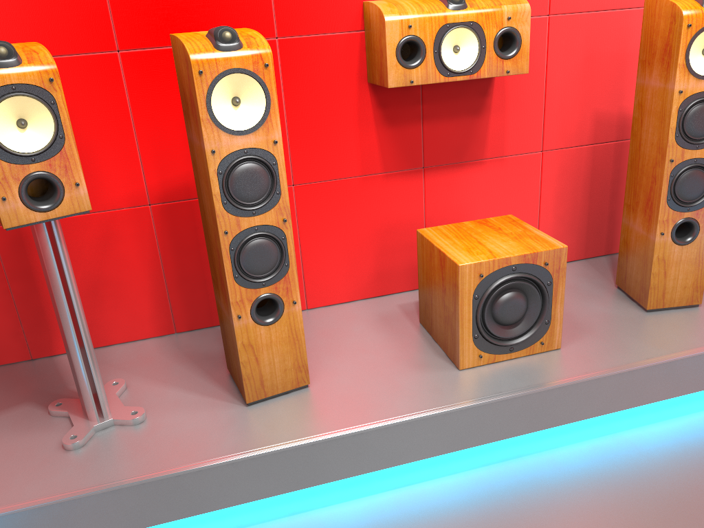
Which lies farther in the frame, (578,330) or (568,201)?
(568,201)

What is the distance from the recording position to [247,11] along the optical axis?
1.95 meters

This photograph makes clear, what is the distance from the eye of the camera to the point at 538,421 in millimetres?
1833

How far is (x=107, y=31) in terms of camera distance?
1.87m

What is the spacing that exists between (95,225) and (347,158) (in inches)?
35.5

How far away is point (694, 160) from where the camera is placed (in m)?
1.97

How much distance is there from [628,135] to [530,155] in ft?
1.46

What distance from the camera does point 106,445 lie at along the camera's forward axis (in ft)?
5.55

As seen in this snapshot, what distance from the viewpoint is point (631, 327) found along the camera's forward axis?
208 cm

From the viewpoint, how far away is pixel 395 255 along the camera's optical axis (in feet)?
7.88

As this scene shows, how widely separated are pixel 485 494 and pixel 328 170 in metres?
1.20

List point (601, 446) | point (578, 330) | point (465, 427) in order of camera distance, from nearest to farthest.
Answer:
point (465, 427), point (601, 446), point (578, 330)

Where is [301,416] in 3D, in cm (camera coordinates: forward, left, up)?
(175, 14, -44)

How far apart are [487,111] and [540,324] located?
0.85 meters

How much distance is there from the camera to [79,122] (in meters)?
1.94

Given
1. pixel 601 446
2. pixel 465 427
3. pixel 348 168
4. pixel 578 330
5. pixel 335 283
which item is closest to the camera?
pixel 465 427

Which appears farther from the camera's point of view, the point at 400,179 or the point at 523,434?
the point at 400,179

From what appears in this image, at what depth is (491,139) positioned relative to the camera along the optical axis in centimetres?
233

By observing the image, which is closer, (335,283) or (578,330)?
(578,330)

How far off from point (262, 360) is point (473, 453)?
2.40 feet

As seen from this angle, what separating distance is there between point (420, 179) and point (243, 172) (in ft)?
3.03

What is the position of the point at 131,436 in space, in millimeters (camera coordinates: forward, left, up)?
(1722, 623, -487)

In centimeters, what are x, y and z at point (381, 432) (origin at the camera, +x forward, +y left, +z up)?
(169, -8, -47)
